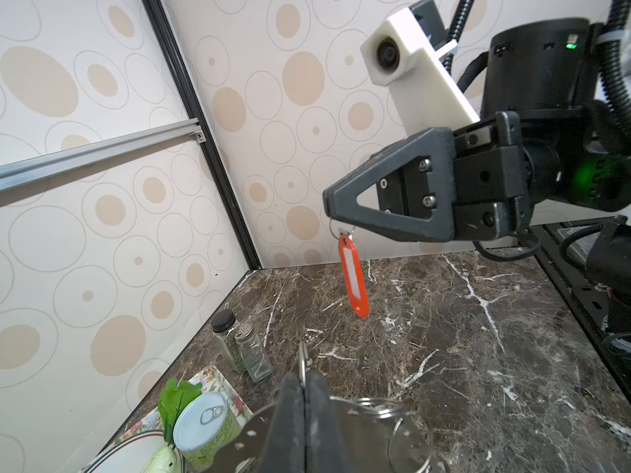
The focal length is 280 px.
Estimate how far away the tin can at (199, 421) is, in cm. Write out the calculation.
True size ≈ 7.2 cm
Edges: (189, 403), (216, 451)
Size in the image = sqrt((216 - 189)^2 + (451 - 403)^2) = 55 px
Distance from the camera = focal length * true size / size in the image = 280 * 7.2 / 55 = 36.7 cm
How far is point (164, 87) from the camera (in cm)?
70.2
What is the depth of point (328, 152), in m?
0.70
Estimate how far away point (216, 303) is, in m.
0.78
